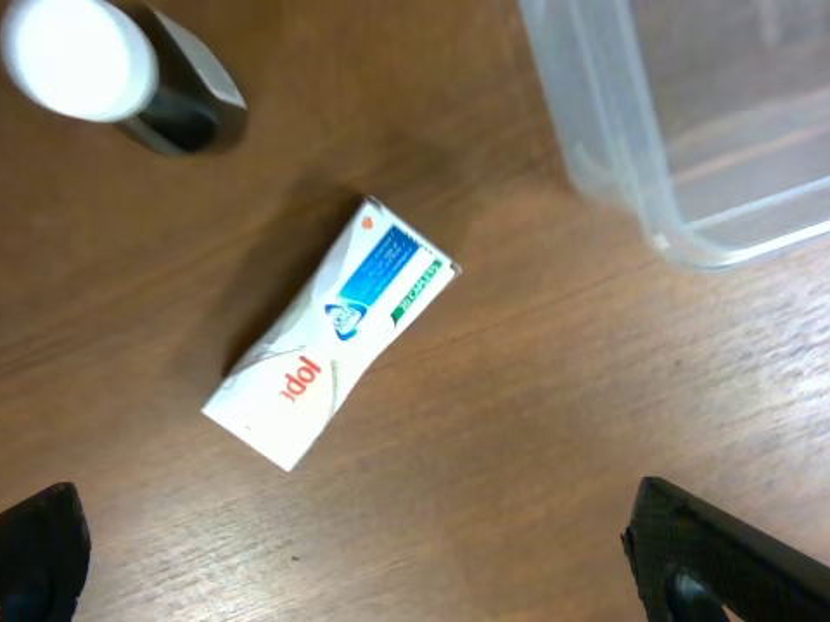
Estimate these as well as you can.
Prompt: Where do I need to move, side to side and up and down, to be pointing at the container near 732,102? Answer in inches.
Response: Shift it 6.3 in to the right and 1.9 in up.

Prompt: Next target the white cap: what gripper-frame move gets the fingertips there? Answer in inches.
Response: It's 2.8 in to the left, 2.8 in up and 3.2 in forward.

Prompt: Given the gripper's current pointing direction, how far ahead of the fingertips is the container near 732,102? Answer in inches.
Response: 7.3 in.

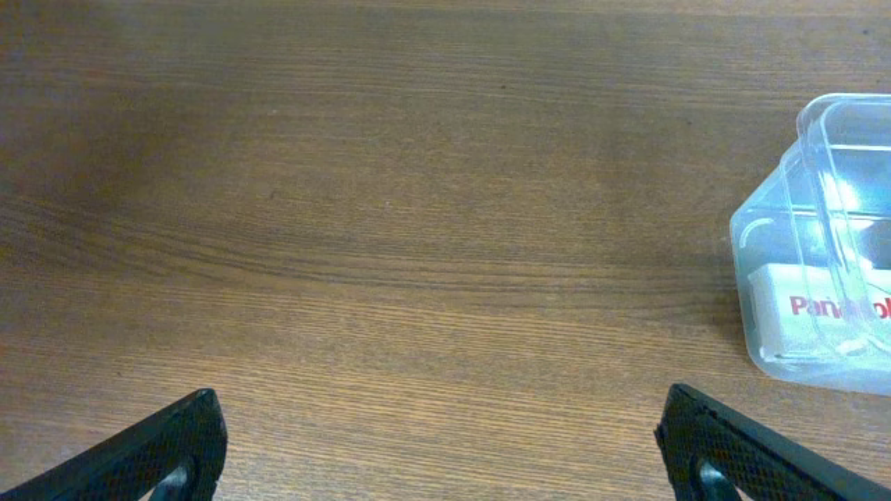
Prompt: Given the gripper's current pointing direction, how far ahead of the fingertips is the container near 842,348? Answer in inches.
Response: 4.9 in.

